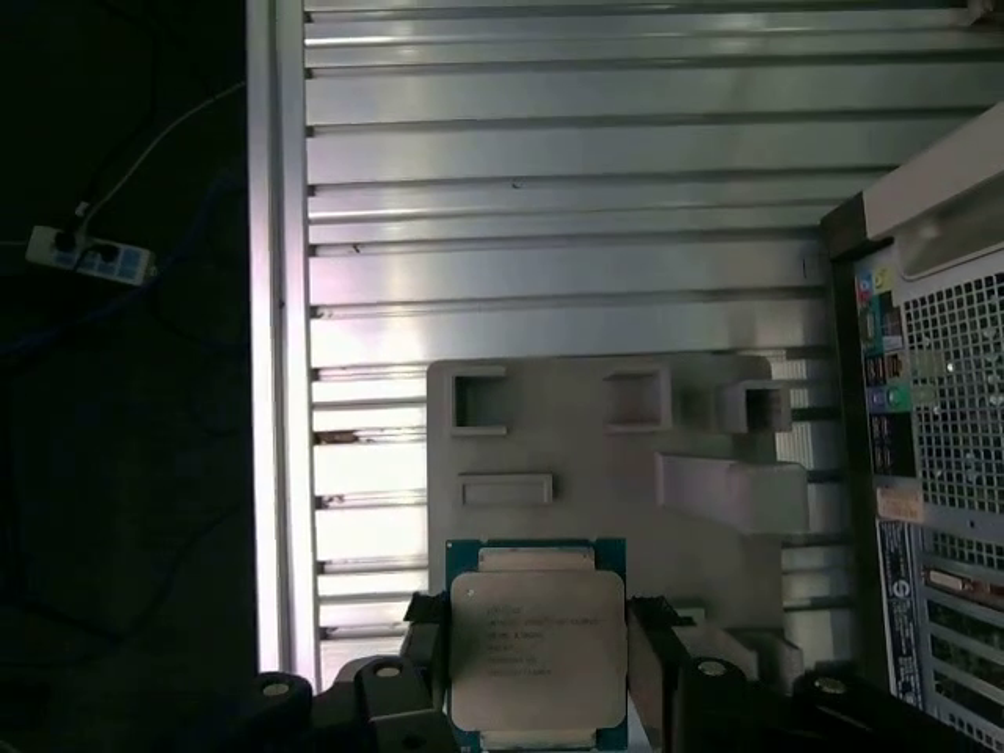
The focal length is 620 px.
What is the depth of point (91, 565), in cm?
116.5
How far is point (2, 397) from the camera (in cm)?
117.9
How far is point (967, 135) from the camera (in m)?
0.28
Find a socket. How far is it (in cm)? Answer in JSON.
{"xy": [120, 262], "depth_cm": 119.2}
